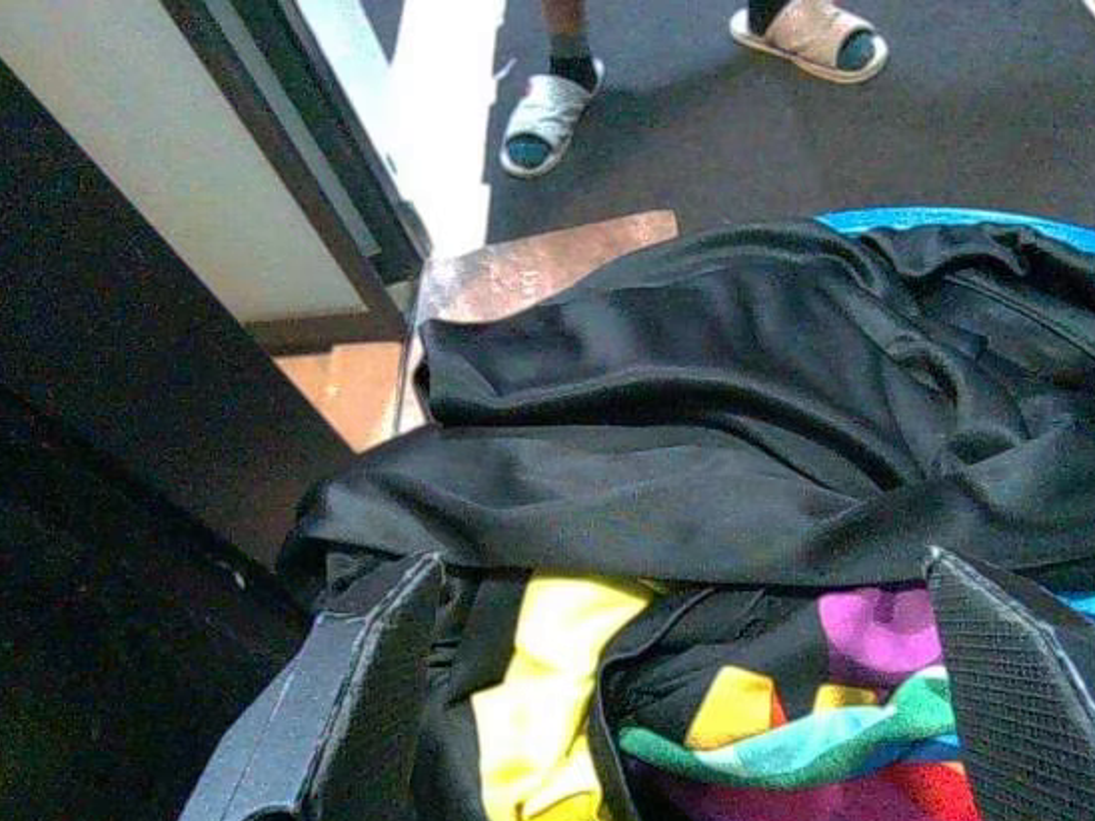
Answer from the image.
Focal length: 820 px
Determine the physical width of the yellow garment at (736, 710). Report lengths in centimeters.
About 1.6 centimeters, judging by the image.
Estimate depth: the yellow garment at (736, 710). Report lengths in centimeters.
I'd say 18.8 centimeters.
